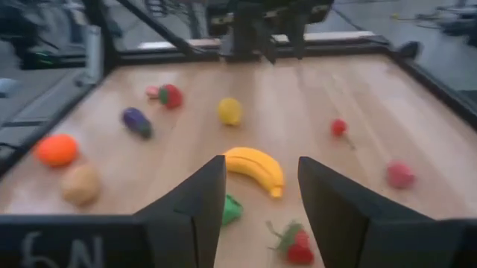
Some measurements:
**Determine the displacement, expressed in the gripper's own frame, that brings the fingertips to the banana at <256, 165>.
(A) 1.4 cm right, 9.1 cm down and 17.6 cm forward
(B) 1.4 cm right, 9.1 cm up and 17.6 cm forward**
A

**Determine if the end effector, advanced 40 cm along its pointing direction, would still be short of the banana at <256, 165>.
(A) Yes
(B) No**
B

